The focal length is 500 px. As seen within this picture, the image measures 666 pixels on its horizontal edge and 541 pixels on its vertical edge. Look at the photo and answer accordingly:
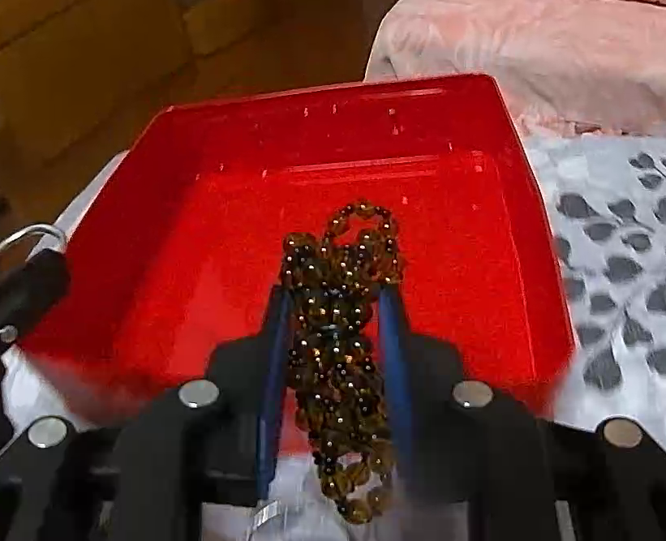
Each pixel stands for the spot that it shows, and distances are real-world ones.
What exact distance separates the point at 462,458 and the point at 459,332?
0.18 metres

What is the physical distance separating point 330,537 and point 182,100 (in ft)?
5.36

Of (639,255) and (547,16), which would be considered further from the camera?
(547,16)

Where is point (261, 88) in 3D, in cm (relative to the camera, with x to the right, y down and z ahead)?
(-23.8, -59.7, 155.8)

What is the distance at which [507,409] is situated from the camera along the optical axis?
7.8cm

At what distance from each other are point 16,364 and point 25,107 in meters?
1.33

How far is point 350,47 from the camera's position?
5.515ft

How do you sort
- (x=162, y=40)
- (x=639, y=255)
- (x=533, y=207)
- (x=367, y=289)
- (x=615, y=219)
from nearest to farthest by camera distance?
(x=367, y=289) < (x=533, y=207) < (x=639, y=255) < (x=615, y=219) < (x=162, y=40)

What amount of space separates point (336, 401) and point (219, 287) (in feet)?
0.67

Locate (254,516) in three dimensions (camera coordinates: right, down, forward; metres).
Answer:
(-0.034, 0.112, 0.203)

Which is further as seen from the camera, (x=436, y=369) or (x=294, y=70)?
(x=294, y=70)

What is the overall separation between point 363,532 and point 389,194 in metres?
0.22

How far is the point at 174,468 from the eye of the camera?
0.221ft

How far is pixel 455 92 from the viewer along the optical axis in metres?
0.31

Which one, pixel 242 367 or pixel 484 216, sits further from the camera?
pixel 484 216

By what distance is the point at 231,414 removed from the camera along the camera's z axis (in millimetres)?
83

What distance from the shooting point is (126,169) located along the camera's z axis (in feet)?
1.00

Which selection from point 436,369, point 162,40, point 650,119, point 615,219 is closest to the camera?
point 436,369

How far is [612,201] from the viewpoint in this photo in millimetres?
287

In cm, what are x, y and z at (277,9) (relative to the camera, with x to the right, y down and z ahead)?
(-25.2, -113.8, 197.1)

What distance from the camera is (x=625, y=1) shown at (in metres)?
0.62

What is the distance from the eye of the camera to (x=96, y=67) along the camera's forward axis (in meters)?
1.41

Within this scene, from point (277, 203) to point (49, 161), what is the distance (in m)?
1.41
